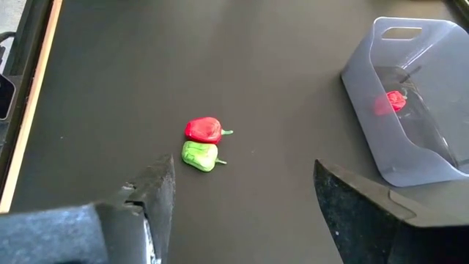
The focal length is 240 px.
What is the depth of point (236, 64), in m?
0.322
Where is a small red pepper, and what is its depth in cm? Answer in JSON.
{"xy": [204, 131], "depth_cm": 25.0}
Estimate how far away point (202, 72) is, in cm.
30.6
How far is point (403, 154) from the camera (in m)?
0.248
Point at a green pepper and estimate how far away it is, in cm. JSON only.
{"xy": [199, 153], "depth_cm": 24.2}
